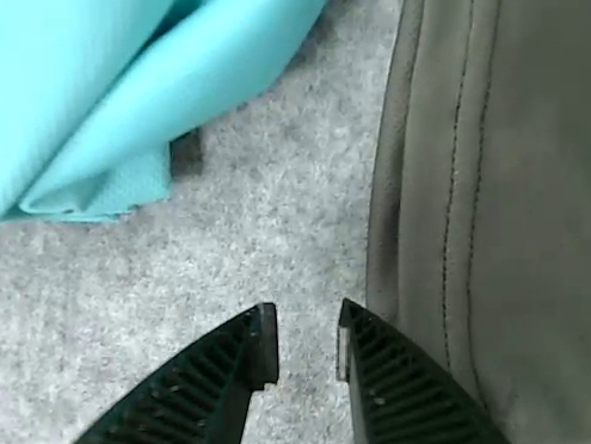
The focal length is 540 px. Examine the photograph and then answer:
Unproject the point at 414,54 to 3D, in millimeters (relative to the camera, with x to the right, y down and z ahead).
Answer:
(29, -41, 134)

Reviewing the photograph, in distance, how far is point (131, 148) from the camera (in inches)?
4.27

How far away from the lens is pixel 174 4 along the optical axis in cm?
10.0

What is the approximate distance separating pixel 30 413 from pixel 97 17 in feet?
0.402

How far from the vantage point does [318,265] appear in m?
0.147

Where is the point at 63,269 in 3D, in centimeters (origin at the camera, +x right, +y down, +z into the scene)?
(-6.3, 1.3, 14.9)

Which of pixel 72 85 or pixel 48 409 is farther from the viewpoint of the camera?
pixel 48 409

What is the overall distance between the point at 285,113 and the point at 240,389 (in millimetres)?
69

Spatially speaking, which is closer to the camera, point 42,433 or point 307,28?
point 307,28

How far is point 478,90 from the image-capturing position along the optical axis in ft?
0.447

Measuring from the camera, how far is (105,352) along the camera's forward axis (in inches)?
6.06

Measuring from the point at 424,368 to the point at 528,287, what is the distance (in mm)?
61

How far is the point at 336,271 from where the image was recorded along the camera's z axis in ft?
0.483

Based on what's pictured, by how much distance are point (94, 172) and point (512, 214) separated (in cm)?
10.4

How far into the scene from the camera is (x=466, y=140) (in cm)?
13.9

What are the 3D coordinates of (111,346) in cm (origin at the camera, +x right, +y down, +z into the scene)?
(-5.2, 3.5, 15.3)

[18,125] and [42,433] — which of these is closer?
[18,125]

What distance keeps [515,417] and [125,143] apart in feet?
0.405

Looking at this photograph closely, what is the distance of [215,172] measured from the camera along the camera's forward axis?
14.2cm

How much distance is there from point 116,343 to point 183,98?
0.081 metres

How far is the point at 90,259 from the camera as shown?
5.81 inches
